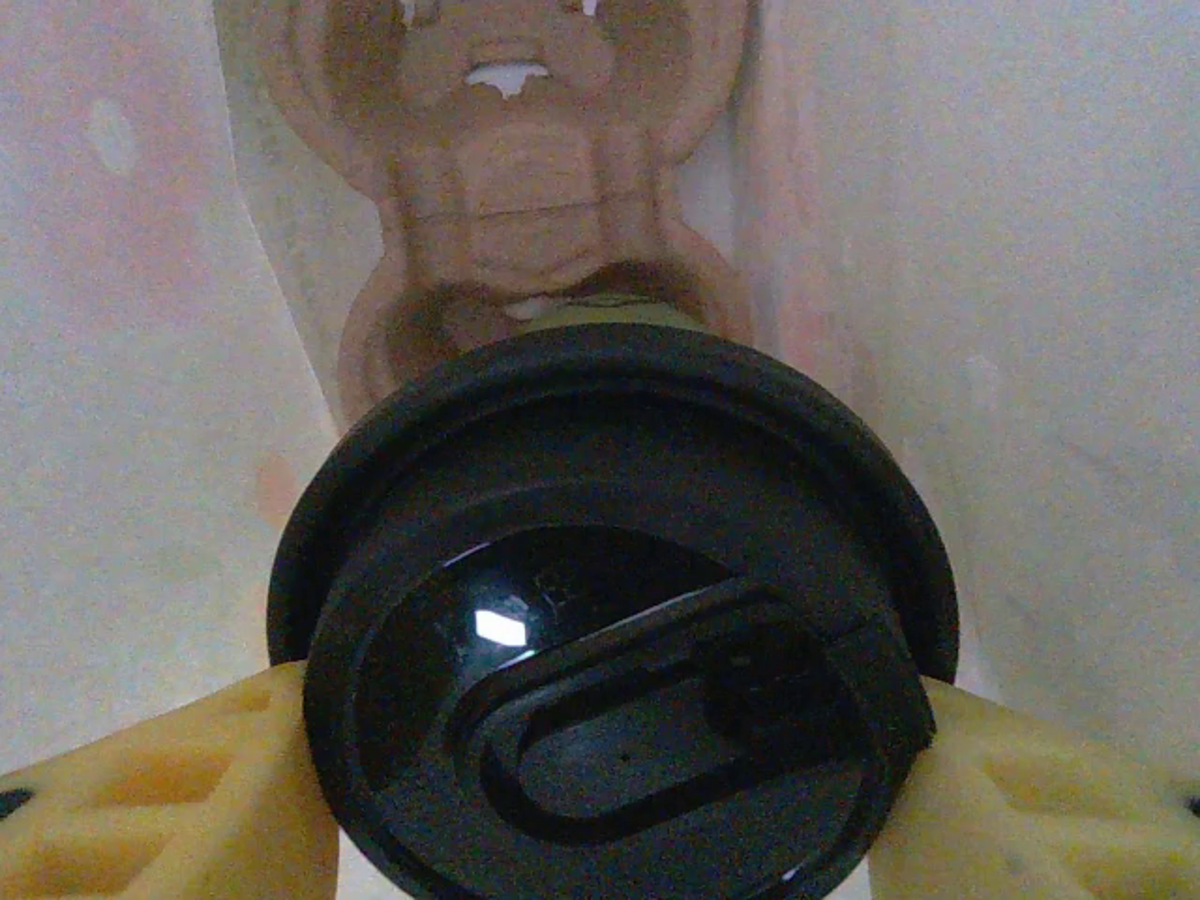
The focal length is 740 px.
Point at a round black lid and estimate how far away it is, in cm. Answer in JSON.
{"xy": [614, 591], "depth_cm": 7.3}
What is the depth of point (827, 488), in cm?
8.3
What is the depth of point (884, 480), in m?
0.083
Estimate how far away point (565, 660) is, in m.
0.074
